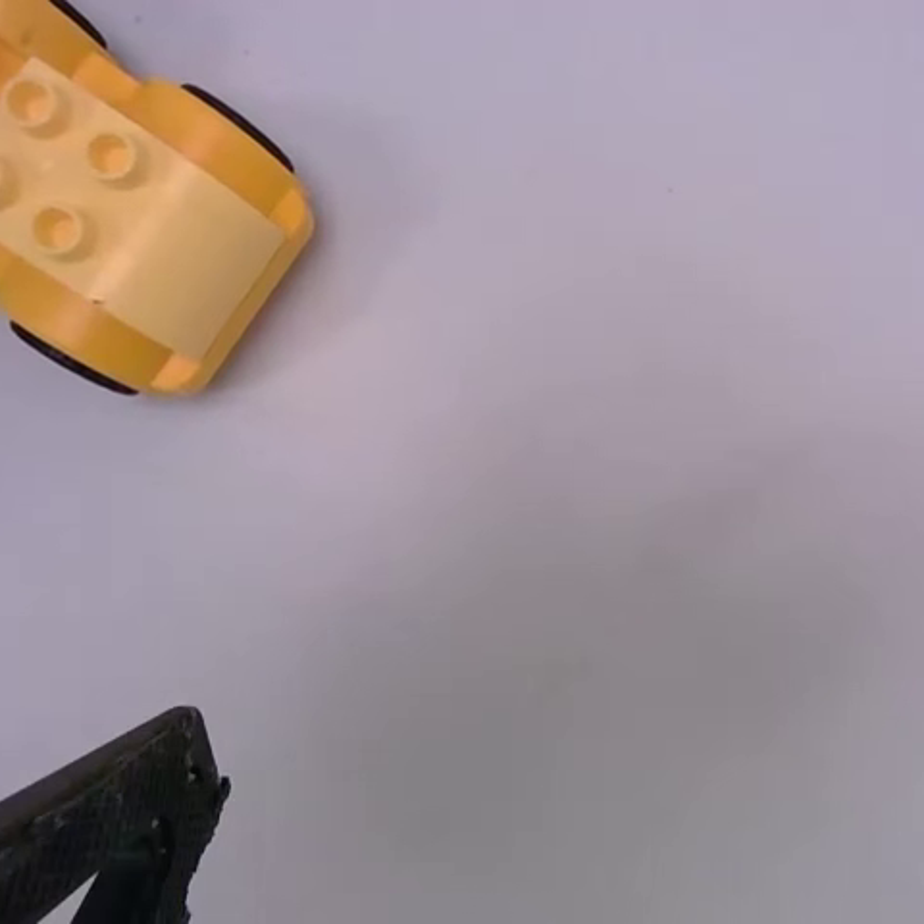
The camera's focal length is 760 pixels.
**Question:** Quick one: lateral offset from the jaws to the vehicle at column 141, row 212? In centimetres, please. Roughly is fine. Reply in plain English.
**Answer:** 8 centimetres left, approximately.

**Question:** Gripper-frame vertical error to the vehicle at column 141, row 212? In centimetres, please. Roughly is fine. Reply in plain English.
**Answer:** Jog 6 centimetres up.

**Question:** The vehicle at column 141, row 212: still ahead of the fingertips after they advance 10 centimetres in the direction they face? True or false?
**Answer:** False

